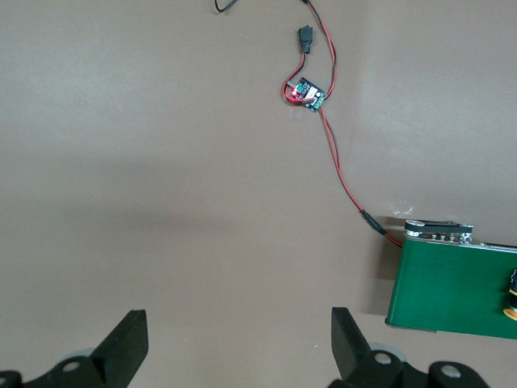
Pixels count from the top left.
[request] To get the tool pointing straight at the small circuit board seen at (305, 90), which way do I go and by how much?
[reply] Right 81 millimeters / up 203 millimeters.
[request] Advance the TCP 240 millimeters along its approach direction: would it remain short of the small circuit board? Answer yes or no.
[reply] Yes.
